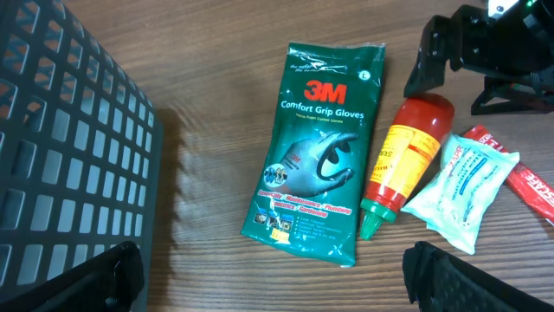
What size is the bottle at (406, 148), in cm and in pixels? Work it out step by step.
Real size: about 15.8 cm
Edges: (363, 217), (440, 96)
Size in pixels = sqrt((440 - 363)^2 + (217 - 96)^2) = 143 px
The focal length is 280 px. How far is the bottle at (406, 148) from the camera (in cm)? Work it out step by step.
Distance from the camera = focal length * real size / size in pixels = 280 * 15.8 / 143 = 30.9 cm
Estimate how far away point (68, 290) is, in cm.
6.4
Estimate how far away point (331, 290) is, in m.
0.328
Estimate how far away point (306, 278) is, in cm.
33.6
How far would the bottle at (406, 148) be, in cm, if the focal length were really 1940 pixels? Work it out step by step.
Distance from the camera = focal length * real size / size in pixels = 1940 * 15.8 / 143 = 214.3 cm
